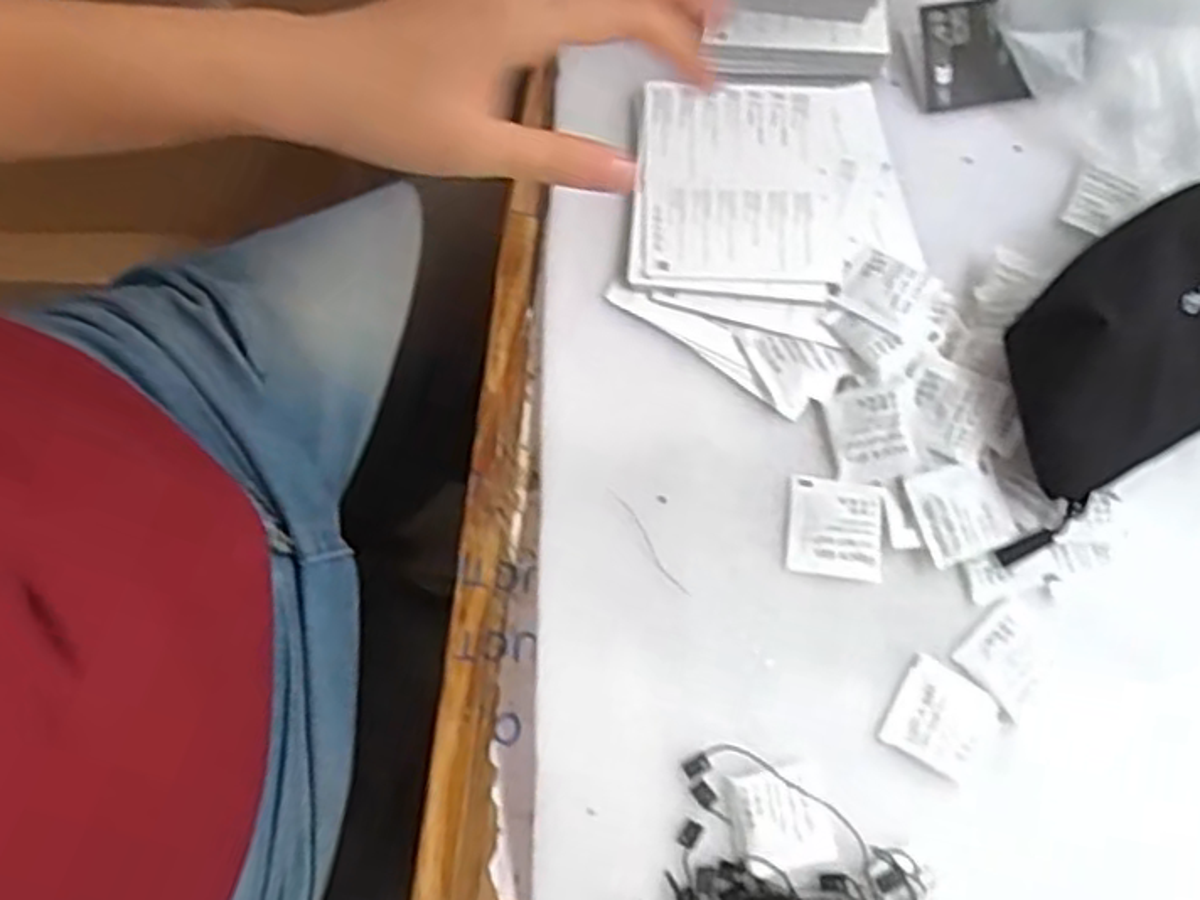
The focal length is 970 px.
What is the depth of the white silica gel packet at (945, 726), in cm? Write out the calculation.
Edge pixels: (896, 688), (992, 741)
Real size: about 4.6 cm
Size in the image = sqrt((992 - 896)^2 + (741 - 688)^2) = 110 px
Distance = focal length * real size / size in the image = 970 * 4.6 / 110 = 40.6 cm
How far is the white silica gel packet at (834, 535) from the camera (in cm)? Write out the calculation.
Edge pixels: (832, 479), (832, 578)
Real size: about 4.3 cm
Size in the image = 578 - 479 = 99 px
Distance = focal length * real size / size in the image = 970 * 4.3 / 99 = 42.1 cm
